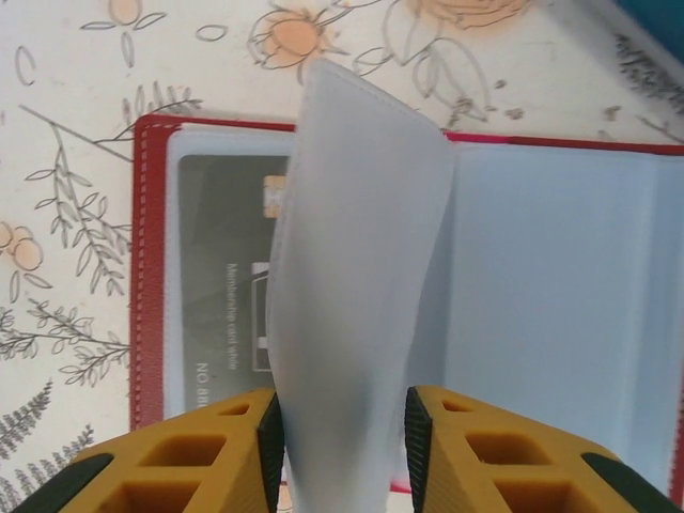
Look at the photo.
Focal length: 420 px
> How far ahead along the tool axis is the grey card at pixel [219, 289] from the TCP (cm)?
Around 3.7 centimetres.
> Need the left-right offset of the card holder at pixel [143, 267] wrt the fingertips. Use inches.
2.3 inches to the left.
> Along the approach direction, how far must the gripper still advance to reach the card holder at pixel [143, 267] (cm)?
Around 4.1 centimetres.
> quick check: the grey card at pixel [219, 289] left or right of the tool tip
Left.
